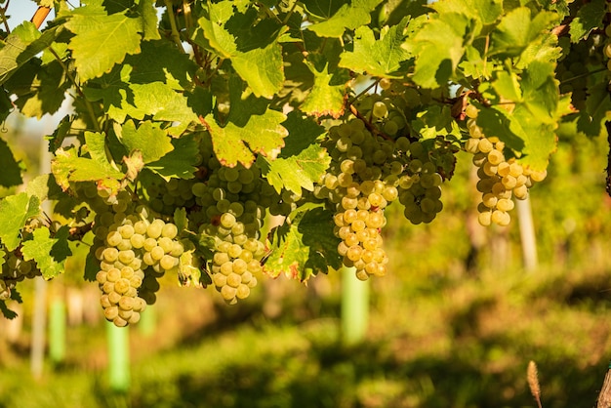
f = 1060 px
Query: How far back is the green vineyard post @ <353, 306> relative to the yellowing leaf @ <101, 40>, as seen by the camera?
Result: 351.0 cm
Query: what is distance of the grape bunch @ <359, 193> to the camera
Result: 114.3 cm
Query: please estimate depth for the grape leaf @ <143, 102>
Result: 108.5 cm
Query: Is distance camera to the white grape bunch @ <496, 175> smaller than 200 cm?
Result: yes
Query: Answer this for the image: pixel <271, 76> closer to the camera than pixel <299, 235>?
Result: yes
